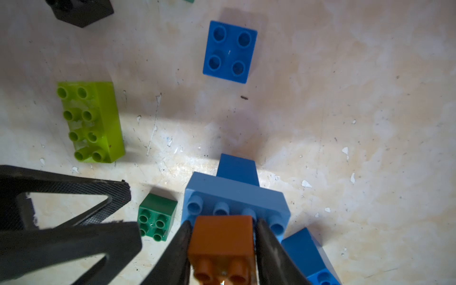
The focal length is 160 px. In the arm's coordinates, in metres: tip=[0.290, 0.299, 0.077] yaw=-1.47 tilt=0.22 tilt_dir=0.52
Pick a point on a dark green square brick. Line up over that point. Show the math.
Dark green square brick: pixel (157, 208)
Spot straight below the gripper: (223, 228)
Error right in the image ≈ -0.068 m
Error up in the image ≈ -0.027 m, after correcting for the viewing angle (in raw pixels, the point is above the landing spot)
Image right, in the arm's axes = (cos(yaw), sin(yaw)) = (cos(-1.47), sin(-1.47)) = (0.101, -0.995)
Image up, in the arm's axes = (-sin(yaw), cos(yaw)) = (0.995, 0.101)
Move = error right × image right + error up × image up = -0.068 × (0.101, -0.995) + (-0.027) × (0.995, 0.101) = (-0.034, 0.065) m
New position = tip + move = (0.290, 0.299) + (-0.034, 0.065) = (0.256, 0.364) m
Length of the move = √((-0.034)² + 0.065²) = 0.073 m
Lined up already (within 0.02 m)? 0.073 ≥ 0.02, so no
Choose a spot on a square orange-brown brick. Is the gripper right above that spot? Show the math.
Square orange-brown brick: pixel (220, 252)
Spot straight below the gripper: (223, 228)
Error right in the image ≈ 0.001 m
Error up in the image ≈ 0.007 m, after correcting for the viewing angle (in raw pixels, the point is below the landing spot)
Image right, in the arm's axes = (cos(yaw), sin(yaw)) = (cos(-1.47), sin(-1.47)) = (0.101, -0.995)
Image up, in the arm's axes = (-sin(yaw), cos(yaw)) = (0.995, 0.101)
Move = error right × image right + error up × image up = 0.001 × (0.101, -0.995) + 0.007 × (0.995, 0.101) = (0.007, 0.000) m
New position = tip + move = (0.290, 0.299) + (0.007, 0.000) = (0.297, 0.299) m
Length of the move = √(0.007² + 0.000²) = 0.007 m
Lined up (within 0.02 m)? 0.007 < 0.02, so yes
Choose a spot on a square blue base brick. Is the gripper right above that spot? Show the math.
Square blue base brick: pixel (231, 40)
Spot straight below the gripper: (223, 228)
Error right in the image ≈ 0.002 m
Error up in the image ≈ 0.104 m
Image right, in the arm's axes = (cos(yaw), sin(yaw)) = (cos(-1.47), sin(-1.47)) = (0.101, -0.995)
Image up, in the arm's axes = (-sin(yaw), cos(yaw)) = (0.995, 0.101)
Move = error right × image right + error up × image up = 0.002 × (0.101, -0.995) + 0.104 × (0.995, 0.101) = (0.104, 0.009) m
New position = tip + move = (0.290, 0.299) + (0.104, 0.009) = (0.394, 0.308) m
Length of the move = √(0.104² + 0.009²) = 0.104 m
Lined up (within 0.02 m)? 0.104 ≥ 0.02, so no
